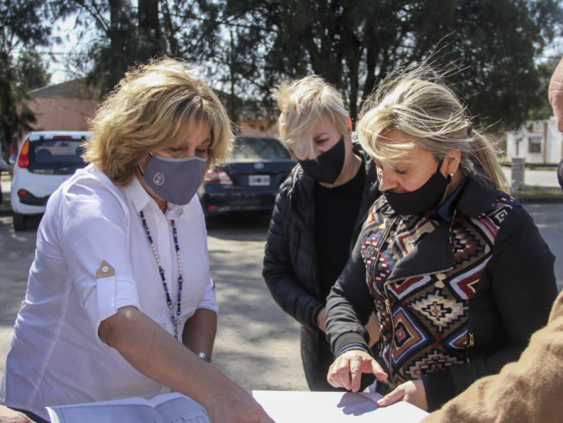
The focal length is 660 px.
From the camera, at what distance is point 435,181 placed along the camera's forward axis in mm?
1938

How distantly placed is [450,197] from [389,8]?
39.8 feet

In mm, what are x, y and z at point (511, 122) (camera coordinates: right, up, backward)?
(5131, 1977, -14533)

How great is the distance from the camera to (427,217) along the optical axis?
1983 millimetres

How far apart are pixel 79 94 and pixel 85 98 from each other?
0.20 metres

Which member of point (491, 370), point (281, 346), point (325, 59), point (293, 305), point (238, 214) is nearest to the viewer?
point (491, 370)

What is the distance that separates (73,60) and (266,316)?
10925 mm

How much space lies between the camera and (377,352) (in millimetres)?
2531

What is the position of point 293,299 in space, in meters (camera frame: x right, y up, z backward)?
(0.05, -0.35, -2.63)

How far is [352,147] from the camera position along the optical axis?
9.45 ft

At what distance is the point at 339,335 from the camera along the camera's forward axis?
2.05 metres

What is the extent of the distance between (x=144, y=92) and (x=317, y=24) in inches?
488

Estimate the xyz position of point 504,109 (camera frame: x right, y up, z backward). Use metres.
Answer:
(4.94, 2.25, -14.44)

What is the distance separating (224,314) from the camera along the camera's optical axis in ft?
19.0

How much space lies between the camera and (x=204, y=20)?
14.2 metres

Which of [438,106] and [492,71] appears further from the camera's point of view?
[492,71]

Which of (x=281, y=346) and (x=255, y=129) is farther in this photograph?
(x=255, y=129)

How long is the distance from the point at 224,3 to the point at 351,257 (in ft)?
42.2

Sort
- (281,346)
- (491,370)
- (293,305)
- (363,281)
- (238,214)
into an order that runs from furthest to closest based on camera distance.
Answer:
1. (238,214)
2. (281,346)
3. (293,305)
4. (363,281)
5. (491,370)

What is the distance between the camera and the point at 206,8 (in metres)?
14.1

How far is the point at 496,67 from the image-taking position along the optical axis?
46.1 ft

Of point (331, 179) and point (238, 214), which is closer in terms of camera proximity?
point (331, 179)

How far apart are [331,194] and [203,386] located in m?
1.46
